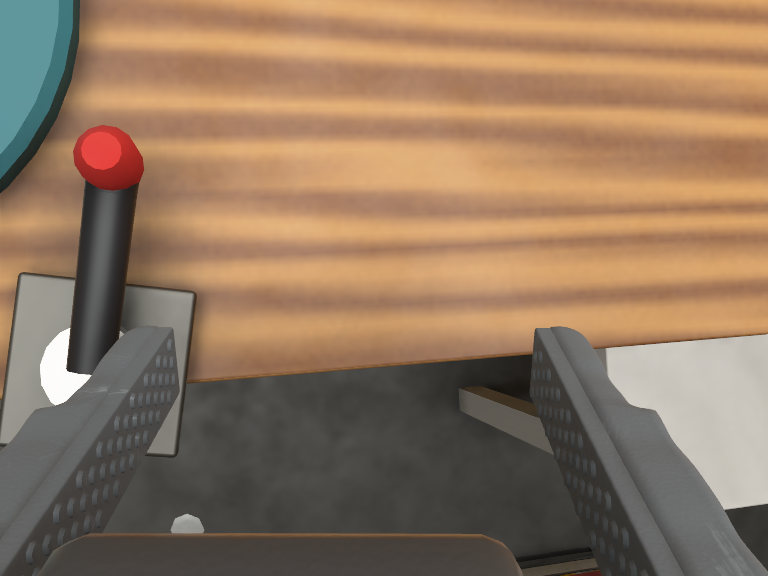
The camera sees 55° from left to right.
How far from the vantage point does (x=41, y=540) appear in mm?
101

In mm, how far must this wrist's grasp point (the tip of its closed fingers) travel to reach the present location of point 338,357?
131

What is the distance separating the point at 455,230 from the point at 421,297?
3.2 centimetres

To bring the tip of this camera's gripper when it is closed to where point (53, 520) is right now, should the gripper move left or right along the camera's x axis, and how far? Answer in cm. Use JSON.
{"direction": "left", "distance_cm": 4.1}

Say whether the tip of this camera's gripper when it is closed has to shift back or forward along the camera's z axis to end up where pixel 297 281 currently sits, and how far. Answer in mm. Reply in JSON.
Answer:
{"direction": "forward", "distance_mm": 127}

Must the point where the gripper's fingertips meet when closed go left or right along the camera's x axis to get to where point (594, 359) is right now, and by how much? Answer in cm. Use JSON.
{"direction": "right", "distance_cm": 5.0}

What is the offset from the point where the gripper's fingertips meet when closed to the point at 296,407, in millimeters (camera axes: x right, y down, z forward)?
(-121, 158, 896)

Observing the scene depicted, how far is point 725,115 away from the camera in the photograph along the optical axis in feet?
1.105

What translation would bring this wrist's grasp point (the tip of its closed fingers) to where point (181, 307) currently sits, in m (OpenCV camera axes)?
(-0.070, -0.009, 0.110)

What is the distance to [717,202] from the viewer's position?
0.335 meters

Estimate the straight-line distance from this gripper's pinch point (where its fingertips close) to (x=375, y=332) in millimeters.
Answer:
133

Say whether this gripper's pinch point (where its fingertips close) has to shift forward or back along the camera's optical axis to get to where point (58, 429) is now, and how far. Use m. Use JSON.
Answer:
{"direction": "back", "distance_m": 0.046}

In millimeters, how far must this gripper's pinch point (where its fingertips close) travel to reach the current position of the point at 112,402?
56

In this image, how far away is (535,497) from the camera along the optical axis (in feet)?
3.734

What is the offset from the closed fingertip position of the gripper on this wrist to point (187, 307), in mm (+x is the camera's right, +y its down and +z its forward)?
(-68, -9, 110)

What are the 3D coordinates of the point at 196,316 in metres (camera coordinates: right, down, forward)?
(-0.074, 0.011, 0.286)

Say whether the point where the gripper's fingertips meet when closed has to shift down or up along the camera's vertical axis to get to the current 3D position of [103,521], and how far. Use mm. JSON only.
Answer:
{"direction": "down", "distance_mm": 22}

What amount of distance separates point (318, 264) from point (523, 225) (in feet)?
0.297

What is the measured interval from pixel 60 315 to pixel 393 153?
5.67 inches

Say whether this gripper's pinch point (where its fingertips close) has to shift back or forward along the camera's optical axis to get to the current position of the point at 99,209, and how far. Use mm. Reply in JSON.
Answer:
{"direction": "forward", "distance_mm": 78}
